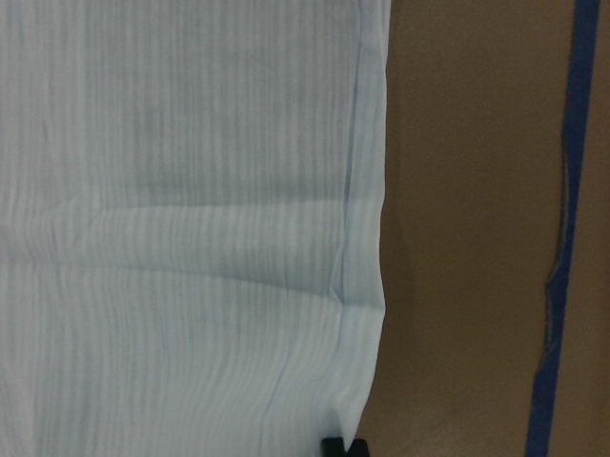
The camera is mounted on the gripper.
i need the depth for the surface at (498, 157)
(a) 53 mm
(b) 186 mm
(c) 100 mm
b
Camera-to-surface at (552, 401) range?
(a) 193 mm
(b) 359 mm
a
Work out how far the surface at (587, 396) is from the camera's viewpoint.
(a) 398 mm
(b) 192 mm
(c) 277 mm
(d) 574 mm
b
